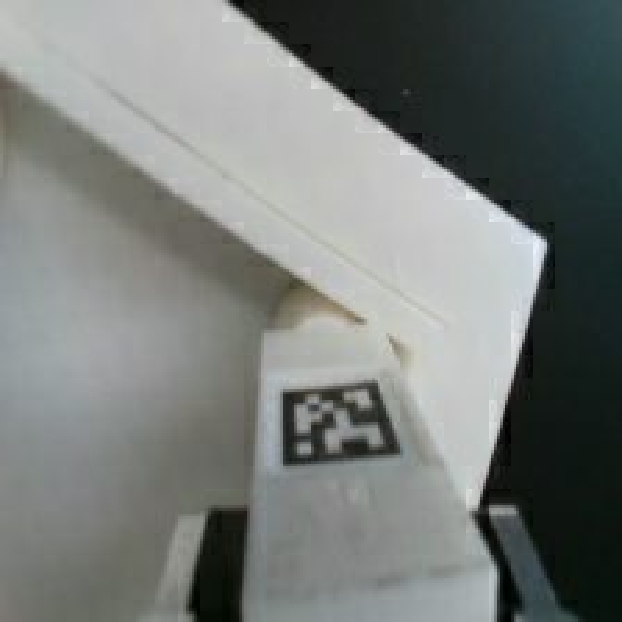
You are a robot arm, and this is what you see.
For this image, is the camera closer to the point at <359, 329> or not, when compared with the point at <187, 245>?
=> Yep
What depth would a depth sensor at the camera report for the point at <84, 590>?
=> 6.0 in
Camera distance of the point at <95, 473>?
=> 5.7 in
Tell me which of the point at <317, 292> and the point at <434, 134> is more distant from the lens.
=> The point at <434, 134>
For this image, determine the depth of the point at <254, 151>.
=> 4.3 in
